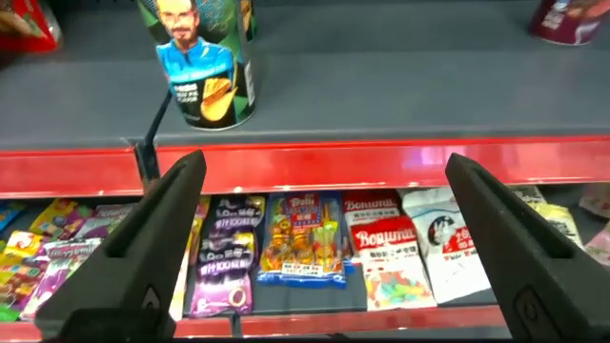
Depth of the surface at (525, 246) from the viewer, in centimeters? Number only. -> 7.9
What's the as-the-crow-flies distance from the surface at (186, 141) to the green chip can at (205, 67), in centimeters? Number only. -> 6.1
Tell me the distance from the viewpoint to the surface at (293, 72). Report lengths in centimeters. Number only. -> 31.4
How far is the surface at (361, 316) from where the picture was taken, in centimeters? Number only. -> 54.9
